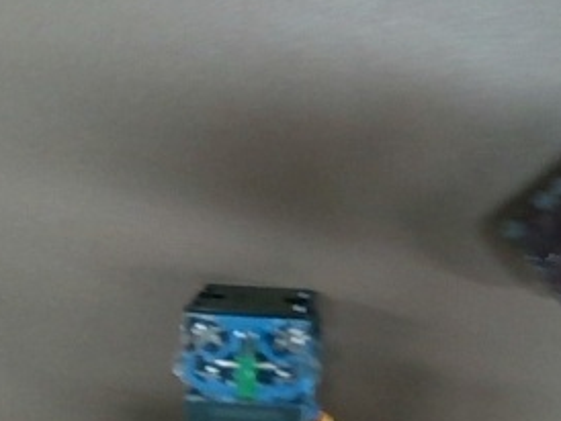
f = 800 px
Distance of the spot at pixel 142,323 from camera < 50 centimeters? (yes/no)
Answer:
yes
Estimate the real-world distance between the spot at pixel 1,160 and the spot at pixel 142,323.
Answer:
6.0 centimeters
how far away is the spot at pixel 5,338 from the camera in this shot
Answer:
23.5 centimeters
